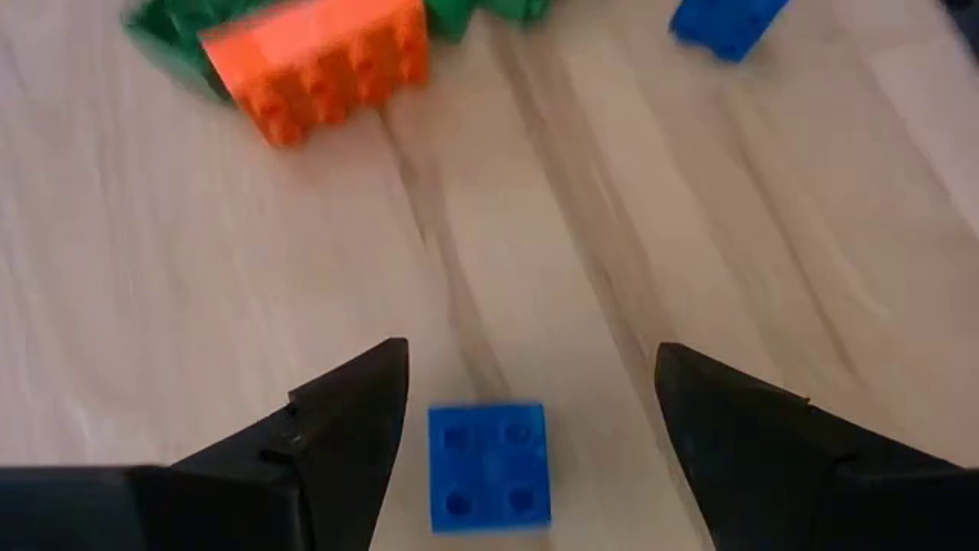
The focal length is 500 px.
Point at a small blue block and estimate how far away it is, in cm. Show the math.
Position in the image: (488, 469)
Edge pixels: (428, 471), (547, 464)
Size in the image = sqrt((547 - 428)^2 + (471 - 464)^2) = 119 px
Physical size: about 3.1 cm
Distance = focal length * physical size / size in the image = 500 * 3.1 / 119 = 13.0 cm
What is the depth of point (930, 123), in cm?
18.8
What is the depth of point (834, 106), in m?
0.19
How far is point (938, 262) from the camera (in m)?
0.17
